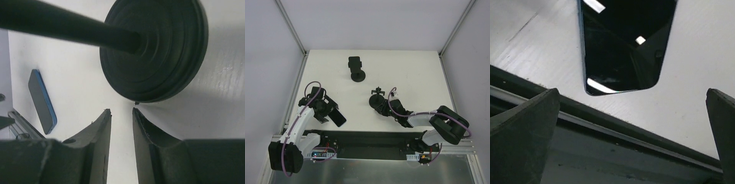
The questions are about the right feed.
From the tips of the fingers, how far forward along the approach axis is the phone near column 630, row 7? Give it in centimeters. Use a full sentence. In the gripper's forward direction, the gap from the tips to the phone near column 630, row 7 measures 6.2 centimeters.
